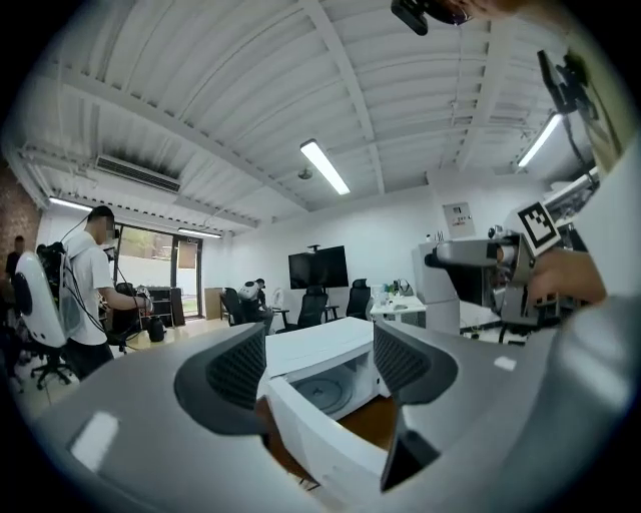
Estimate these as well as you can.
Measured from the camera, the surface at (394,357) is 6.6 cm away.
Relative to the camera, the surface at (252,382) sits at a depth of 6.3 cm.
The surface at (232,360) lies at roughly 5.4 cm from the camera.
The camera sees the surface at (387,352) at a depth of 7.3 cm.
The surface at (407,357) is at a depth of 5.6 cm.
